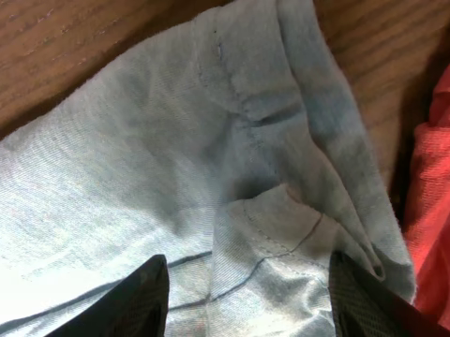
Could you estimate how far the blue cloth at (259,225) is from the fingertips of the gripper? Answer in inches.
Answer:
About 0.7 in.
